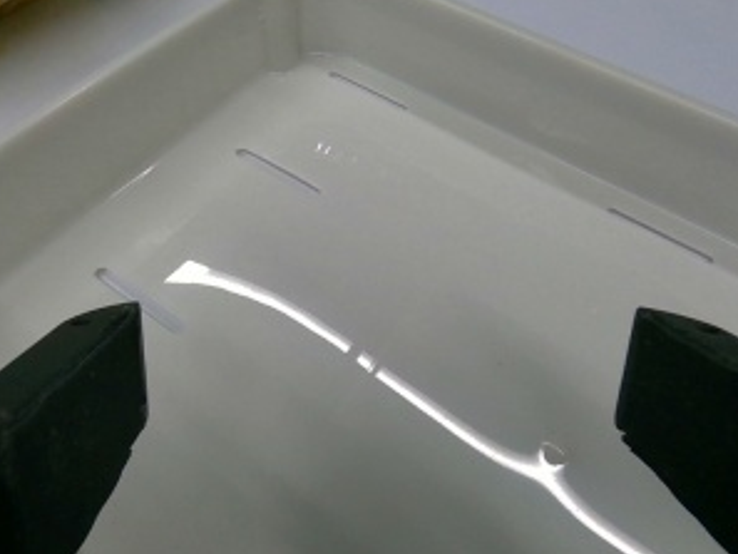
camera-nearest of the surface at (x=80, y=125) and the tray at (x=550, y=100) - The surface at (x=80, y=125)
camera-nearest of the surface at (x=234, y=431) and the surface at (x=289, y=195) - The surface at (x=234, y=431)
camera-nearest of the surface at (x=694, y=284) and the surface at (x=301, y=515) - The surface at (x=301, y=515)
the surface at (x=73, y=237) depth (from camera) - 6.3 inches
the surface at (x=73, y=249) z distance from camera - 6.2 inches
